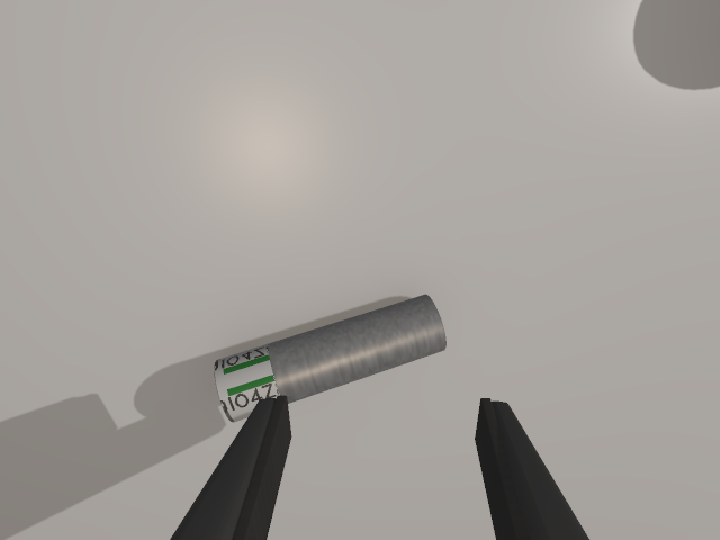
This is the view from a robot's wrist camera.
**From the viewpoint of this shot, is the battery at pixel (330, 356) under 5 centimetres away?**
no

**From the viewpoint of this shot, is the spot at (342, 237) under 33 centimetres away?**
yes

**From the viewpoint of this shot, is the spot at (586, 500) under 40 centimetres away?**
yes

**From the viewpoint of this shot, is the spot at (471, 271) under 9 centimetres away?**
no

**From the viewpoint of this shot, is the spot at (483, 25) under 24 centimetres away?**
yes

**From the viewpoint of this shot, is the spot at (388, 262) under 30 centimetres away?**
yes

